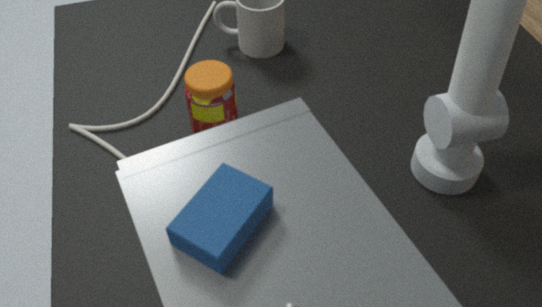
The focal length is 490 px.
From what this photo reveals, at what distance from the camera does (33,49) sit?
1977 mm

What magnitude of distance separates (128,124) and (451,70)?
18.34 inches

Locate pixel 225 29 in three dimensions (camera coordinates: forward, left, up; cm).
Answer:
(75.0, 6.9, 18.9)

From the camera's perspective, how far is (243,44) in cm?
74.2

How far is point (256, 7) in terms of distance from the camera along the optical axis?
755 millimetres

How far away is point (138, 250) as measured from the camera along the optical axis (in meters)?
0.535

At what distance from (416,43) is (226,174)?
20.96 inches

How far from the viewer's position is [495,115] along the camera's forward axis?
1.670 feet

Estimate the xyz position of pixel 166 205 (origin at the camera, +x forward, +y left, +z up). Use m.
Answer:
(0.345, 0.074, -0.036)

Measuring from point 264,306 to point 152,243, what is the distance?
0.283ft

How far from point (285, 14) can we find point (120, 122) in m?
0.337

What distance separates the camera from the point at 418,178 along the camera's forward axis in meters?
0.588

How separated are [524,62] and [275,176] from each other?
0.547 meters

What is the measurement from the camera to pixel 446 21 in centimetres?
80.3

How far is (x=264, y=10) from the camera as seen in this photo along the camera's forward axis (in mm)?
684

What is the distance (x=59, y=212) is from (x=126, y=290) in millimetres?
135

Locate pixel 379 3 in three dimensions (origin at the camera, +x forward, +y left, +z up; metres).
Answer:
(0.839, -0.184, 0.254)

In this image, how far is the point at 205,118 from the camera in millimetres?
591
